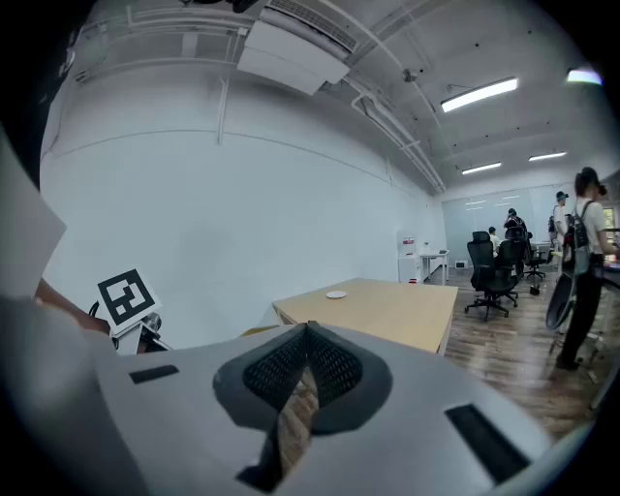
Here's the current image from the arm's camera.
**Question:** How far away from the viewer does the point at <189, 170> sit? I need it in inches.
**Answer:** 30

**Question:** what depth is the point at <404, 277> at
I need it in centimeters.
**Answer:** 203

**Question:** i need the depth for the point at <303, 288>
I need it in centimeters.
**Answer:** 119

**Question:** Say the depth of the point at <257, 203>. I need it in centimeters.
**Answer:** 101

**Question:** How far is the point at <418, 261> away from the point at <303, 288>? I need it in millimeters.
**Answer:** 1890

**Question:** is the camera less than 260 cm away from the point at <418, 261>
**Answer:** yes

